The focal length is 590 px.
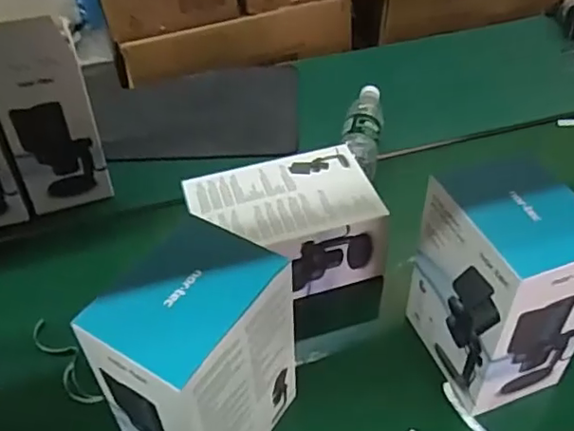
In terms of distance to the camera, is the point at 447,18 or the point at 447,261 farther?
the point at 447,18

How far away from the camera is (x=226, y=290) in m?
0.491

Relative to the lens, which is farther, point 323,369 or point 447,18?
point 447,18

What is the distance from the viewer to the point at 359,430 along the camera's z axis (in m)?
0.751

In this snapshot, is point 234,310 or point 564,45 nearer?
point 234,310

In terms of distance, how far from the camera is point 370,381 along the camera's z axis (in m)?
0.752

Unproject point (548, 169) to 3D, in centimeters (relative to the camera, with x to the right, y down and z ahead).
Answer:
(53.9, -9.5, 120.6)

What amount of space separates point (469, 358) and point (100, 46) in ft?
4.237

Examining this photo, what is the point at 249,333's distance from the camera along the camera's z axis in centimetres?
49.2

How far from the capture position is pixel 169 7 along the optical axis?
1.105 meters

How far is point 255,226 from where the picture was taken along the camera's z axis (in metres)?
0.707

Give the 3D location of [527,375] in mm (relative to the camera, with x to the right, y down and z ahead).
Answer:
(256, 170, 623)

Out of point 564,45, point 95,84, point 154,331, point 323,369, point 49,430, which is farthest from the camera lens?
point 95,84

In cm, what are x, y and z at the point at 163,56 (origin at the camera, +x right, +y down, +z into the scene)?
(-25.1, -32.4, 120.8)

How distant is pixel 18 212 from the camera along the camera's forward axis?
0.879 metres

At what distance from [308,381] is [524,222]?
1.126 ft

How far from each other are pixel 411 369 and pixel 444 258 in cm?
21.4

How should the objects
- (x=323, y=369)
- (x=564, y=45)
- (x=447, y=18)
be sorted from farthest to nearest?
(x=447, y=18) > (x=564, y=45) > (x=323, y=369)

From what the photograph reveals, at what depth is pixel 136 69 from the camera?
1218 millimetres

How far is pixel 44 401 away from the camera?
678 millimetres

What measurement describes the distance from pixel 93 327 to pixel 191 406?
0.099 metres

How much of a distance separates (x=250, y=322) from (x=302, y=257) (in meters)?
0.243

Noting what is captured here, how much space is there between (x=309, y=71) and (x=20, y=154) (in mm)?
615
